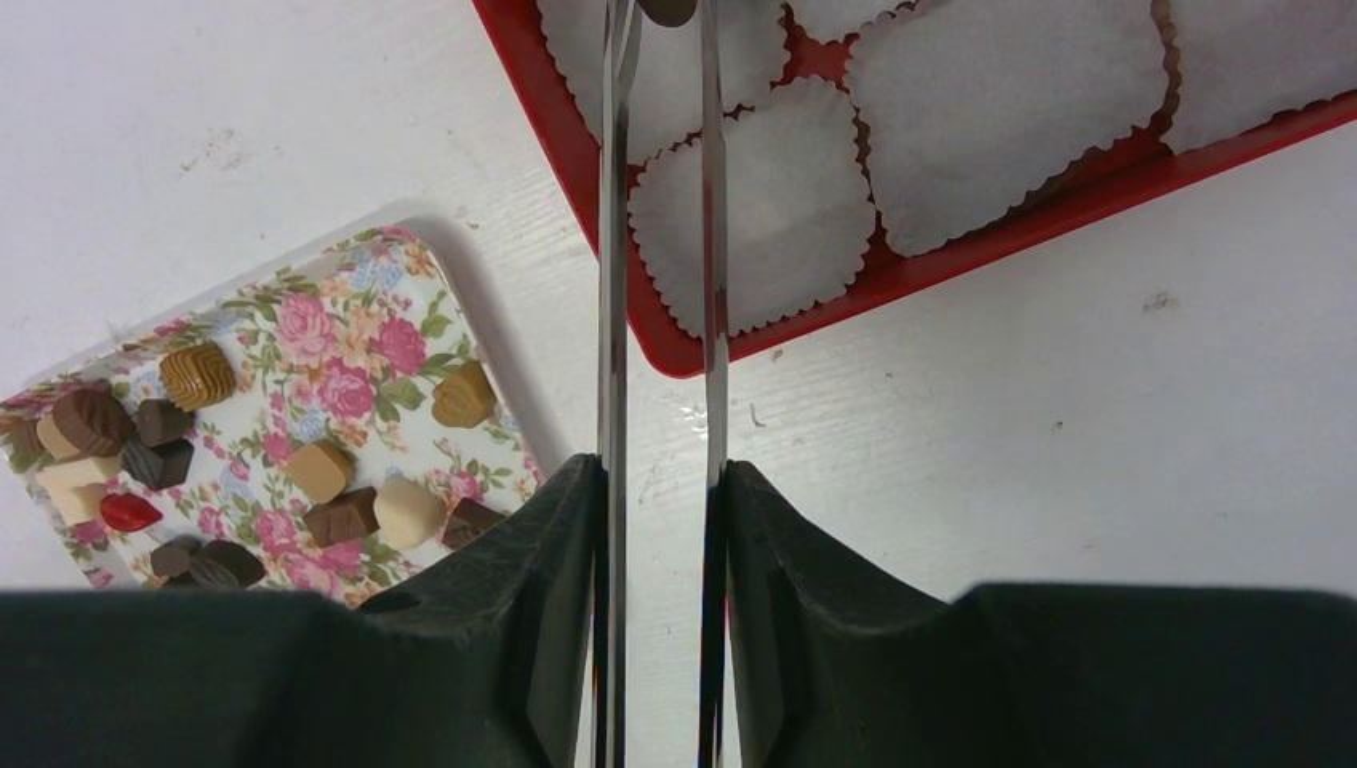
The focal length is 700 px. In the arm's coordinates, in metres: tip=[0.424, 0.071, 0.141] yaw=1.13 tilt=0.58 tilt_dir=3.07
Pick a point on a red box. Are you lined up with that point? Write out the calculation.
Red box: at (1143, 172)
Going straight down, the gripper lands at: (738, 327)
Offset right in the image ≈ 0.120 m
Offset up in the image ≈ 0.058 m
Image right, in the arm's axes = (cos(yaw), sin(yaw)) = (cos(1.13), sin(1.13)) = (0.427, 0.904)
Image up, in the arm's axes = (-sin(yaw), cos(yaw)) = (-0.904, 0.427)
Move = offset right * image right + offset up * image up = 0.120 * (0.427, 0.904) + 0.058 * (-0.904, 0.427) = (-0.001, 0.133) m
New position = tip + move = (0.424, 0.071) + (-0.001, 0.133) = (0.423, 0.204) m
Length of the move = sqrt((-0.001)^2 + 0.133^2) = 0.133 m
Lined up (within 0.02 m)? 0.133 >= 0.02, so no
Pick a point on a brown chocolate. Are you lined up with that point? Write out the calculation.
Brown chocolate: at (341, 520)
Going straight down, the gripper lands at: (738, 327)
Offset right in the image ≈ -0.184 m
Offset up in the image ≈ -0.104 m
Image right, in the arm's axes = (cos(yaw), sin(yaw)) = (cos(1.13), sin(1.13)) = (0.427, 0.904)
Image up, in the arm's axes = (-sin(yaw), cos(yaw)) = (-0.904, 0.427)
Move = offset right * image right + offset up * image up = -0.184 * (0.427, 0.904) + (-0.104) * (-0.904, 0.427) = (0.015, -0.211) m
New position = tip + move = (0.424, 0.071) + (0.015, -0.211) = (0.439, -0.140) m
Length of the move = sqrt(0.015^2 + (-0.211)^2) = 0.212 m
Lined up (within 0.02 m)? 0.212 >= 0.02, so no
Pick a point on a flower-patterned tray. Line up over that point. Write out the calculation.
Flower-patterned tray: at (341, 335)
Going straight down, the gripper lands at: (738, 327)
Offset right in the image ≈ -0.179 m
Offset up in the image ≈ -0.016 m
Image right, in the arm's axes = (cos(yaw), sin(yaw)) = (cos(1.13), sin(1.13)) = (0.427, 0.904)
Image up, in the arm's axes = (-sin(yaw), cos(yaw)) = (-0.904, 0.427)
Move = offset right * image right + offset up * image up = -0.179 * (0.427, 0.904) + (-0.016) * (-0.904, 0.427) = (-0.062, -0.169) m
New position = tip + move = (0.424, 0.071) + (-0.062, -0.169) = (0.362, -0.098) m
Length of the move = sqrt((-0.062)^2 + (-0.169)^2) = 0.180 m
Lined up to begin with (within 0.02 m)? 0.180 >= 0.02, so no
